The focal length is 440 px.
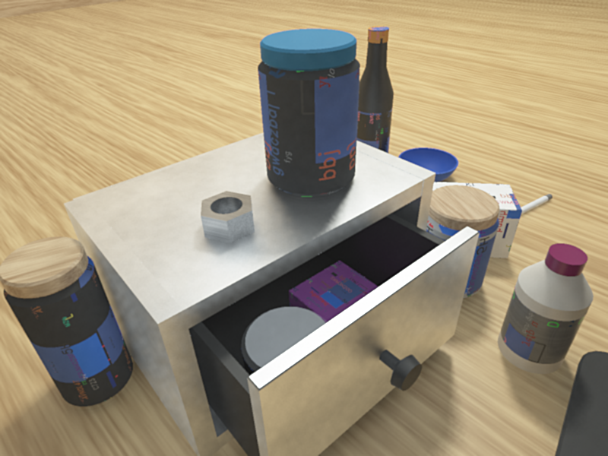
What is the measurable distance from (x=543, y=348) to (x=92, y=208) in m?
0.422

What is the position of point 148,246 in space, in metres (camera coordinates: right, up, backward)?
(-0.117, -0.014, -0.333)

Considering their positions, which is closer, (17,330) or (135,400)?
(135,400)

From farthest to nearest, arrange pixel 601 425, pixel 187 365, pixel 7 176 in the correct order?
1. pixel 7 176
2. pixel 601 425
3. pixel 187 365

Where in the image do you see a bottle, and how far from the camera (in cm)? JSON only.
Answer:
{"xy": [546, 311], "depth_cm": 38.2}

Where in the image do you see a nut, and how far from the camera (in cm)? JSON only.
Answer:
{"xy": [228, 223], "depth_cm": 32.3}

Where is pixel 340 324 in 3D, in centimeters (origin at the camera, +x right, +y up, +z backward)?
(2.4, -6.4, -28.9)

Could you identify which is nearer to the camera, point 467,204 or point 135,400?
point 135,400

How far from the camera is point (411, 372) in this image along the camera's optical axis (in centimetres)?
32.4

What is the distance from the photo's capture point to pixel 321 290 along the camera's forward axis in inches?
18.02

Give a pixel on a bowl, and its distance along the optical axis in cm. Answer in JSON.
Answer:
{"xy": [432, 161], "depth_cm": 76.3}

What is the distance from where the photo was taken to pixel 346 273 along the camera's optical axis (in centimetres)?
47.9

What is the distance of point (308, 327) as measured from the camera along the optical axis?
0.408m

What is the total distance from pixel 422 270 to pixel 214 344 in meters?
0.161

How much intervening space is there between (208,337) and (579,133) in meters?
0.868

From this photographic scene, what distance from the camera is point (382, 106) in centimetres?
67.3

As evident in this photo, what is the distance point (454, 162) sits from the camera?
0.728 metres

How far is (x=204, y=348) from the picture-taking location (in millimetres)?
319

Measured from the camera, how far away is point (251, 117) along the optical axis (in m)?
0.991

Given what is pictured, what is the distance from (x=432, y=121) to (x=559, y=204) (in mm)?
353

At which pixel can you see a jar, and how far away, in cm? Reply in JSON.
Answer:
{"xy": [309, 109], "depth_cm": 33.4}
